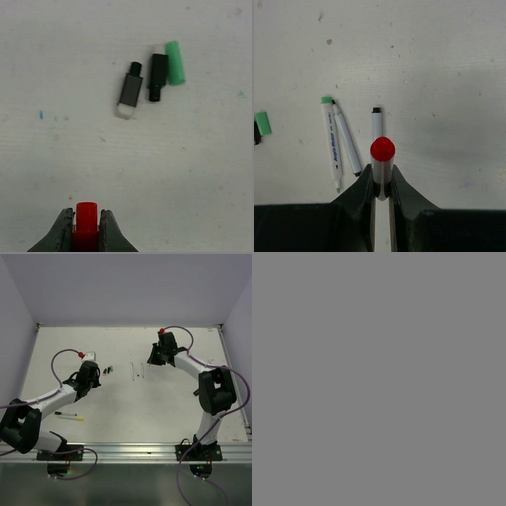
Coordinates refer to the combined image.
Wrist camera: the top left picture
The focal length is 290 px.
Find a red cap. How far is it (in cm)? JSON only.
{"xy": [87, 240], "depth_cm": 11.2}
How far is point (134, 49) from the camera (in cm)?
21.9
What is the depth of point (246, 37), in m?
0.232
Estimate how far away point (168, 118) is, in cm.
22.2
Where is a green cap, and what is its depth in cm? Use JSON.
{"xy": [175, 61], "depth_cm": 21.3}
